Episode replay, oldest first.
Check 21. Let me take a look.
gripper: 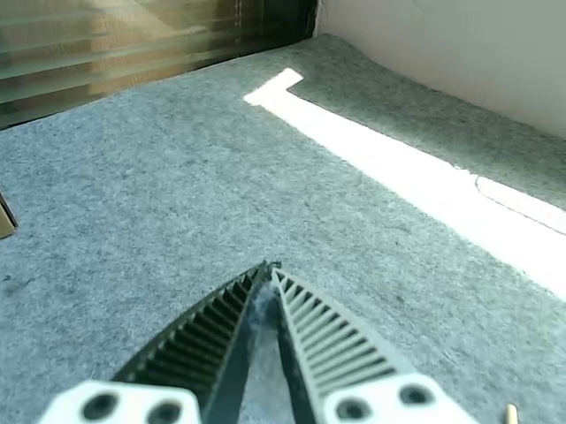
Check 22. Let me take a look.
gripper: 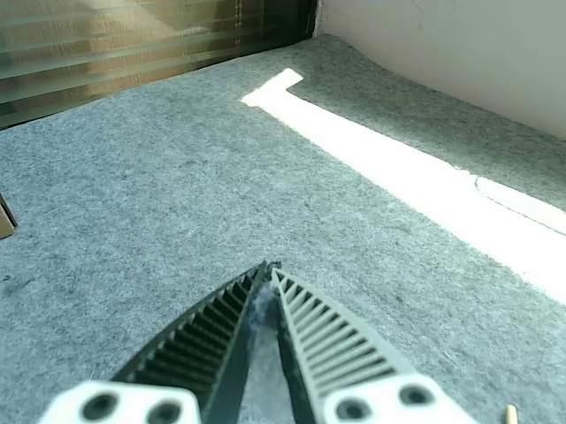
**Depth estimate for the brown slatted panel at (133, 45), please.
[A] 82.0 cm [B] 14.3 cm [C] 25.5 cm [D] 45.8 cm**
D

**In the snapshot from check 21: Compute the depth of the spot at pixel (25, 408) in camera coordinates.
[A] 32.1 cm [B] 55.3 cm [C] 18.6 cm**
C

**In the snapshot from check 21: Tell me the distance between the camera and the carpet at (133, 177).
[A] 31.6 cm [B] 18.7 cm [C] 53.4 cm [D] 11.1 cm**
A

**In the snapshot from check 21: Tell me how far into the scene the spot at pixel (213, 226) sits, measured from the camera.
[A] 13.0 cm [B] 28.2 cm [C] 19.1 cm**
B

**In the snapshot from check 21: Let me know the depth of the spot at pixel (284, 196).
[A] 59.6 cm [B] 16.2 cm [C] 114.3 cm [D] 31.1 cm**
D

